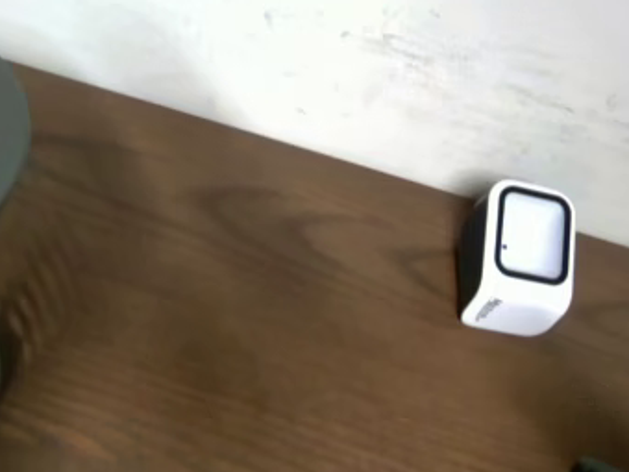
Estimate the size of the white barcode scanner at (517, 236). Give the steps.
True span: about 14.0 cm
Opposite edges: (512, 333), (520, 182)
Apparent span = sqrt((520 - 512)^2 + (333 - 182)^2) = 151 px
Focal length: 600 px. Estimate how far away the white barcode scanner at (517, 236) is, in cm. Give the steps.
Distance from the camera = focal length * true span / apparent span = 600 * 14.0 / 151 = 55.6 cm
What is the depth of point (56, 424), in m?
0.45
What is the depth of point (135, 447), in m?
0.46
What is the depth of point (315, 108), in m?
0.59
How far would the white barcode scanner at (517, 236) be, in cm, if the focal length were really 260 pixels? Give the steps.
Distance from the camera = focal length * true span / apparent span = 260 * 14.0 / 151 = 24.1 cm
